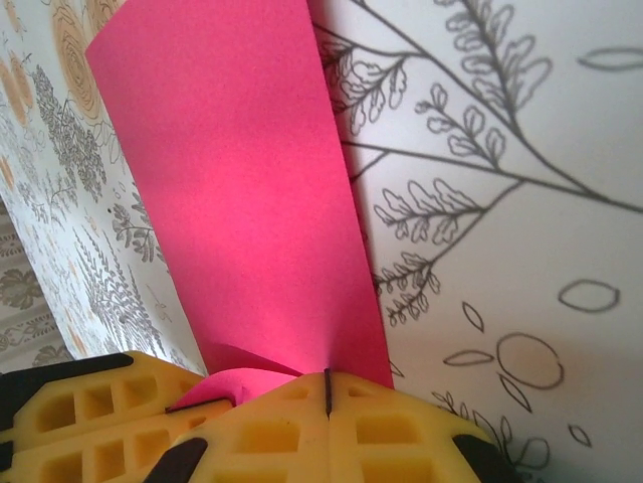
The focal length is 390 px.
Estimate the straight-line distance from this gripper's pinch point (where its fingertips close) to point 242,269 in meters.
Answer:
0.038

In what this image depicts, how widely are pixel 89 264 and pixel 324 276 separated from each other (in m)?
0.228

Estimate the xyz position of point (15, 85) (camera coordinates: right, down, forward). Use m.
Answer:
(-0.183, -0.092, 0.230)

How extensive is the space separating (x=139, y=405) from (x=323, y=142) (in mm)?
115

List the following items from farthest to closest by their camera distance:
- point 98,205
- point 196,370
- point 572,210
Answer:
1. point 98,205
2. point 196,370
3. point 572,210

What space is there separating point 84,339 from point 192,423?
0.349 meters

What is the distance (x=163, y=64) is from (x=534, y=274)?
95mm

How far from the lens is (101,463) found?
11.4 cm

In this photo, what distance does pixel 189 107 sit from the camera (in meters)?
0.096

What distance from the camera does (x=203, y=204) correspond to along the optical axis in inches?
4.26

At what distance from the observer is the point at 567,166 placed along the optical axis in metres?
0.044

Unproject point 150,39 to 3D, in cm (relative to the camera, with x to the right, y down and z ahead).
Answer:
(-4.4, -5.0, 9.7)

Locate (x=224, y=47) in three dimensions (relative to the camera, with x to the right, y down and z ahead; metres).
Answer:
(-0.020, -0.039, 0.079)

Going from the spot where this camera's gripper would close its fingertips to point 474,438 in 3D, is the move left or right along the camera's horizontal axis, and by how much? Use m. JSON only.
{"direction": "right", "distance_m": 0.022}

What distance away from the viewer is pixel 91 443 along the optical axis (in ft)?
0.377

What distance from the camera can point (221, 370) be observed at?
0.140m

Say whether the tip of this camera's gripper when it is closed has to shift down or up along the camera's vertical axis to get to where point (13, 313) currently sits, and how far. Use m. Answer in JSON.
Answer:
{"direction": "down", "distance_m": 0.079}

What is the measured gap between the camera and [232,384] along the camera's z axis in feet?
0.424

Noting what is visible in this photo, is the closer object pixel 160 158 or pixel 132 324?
pixel 160 158

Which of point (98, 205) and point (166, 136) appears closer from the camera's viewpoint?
point (166, 136)

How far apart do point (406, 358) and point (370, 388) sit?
1.2 cm

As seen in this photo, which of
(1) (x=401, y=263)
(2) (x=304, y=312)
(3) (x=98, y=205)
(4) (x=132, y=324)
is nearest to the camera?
(1) (x=401, y=263)

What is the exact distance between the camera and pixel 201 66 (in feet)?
0.284

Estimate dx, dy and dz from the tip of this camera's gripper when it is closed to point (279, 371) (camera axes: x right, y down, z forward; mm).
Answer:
(-14, 1, 17)

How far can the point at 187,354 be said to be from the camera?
6.69 inches

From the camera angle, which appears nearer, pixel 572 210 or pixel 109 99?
pixel 572 210

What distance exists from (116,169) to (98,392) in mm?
83
